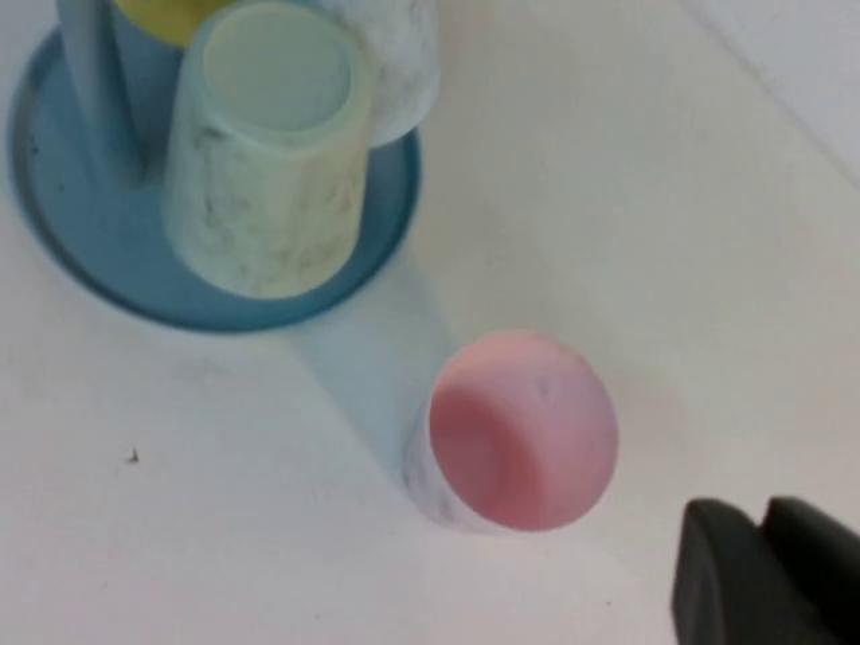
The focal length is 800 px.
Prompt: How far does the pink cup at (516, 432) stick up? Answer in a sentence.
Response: It stands 8.4 cm high.

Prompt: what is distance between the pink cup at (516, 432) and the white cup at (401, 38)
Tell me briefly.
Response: Just about 17.5 cm.

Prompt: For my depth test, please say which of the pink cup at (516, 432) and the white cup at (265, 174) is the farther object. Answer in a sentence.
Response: The pink cup is deeper.

